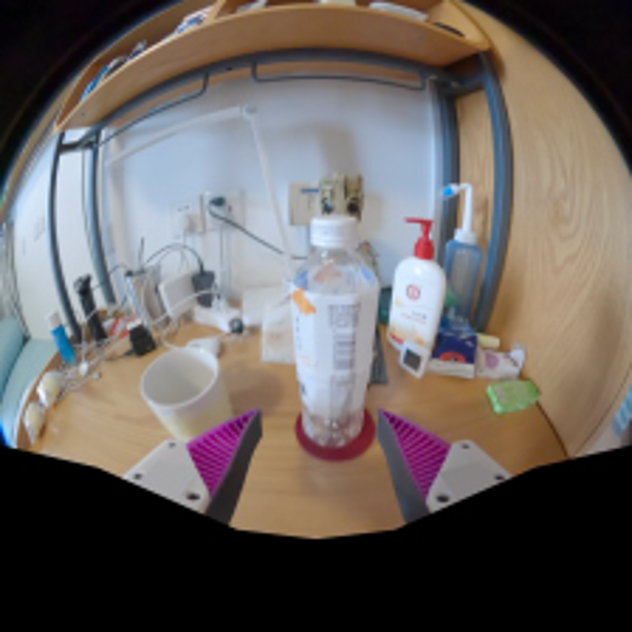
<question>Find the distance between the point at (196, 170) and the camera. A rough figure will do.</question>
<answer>40 cm</answer>
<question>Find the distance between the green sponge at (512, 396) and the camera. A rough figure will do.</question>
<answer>23 cm</answer>
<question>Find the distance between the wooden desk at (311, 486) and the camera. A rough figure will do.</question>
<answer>19 cm</answer>
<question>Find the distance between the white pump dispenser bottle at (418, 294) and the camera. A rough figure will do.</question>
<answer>29 cm</answer>
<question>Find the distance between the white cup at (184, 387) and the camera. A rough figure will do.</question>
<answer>25 cm</answer>
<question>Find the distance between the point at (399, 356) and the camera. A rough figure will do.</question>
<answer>34 cm</answer>
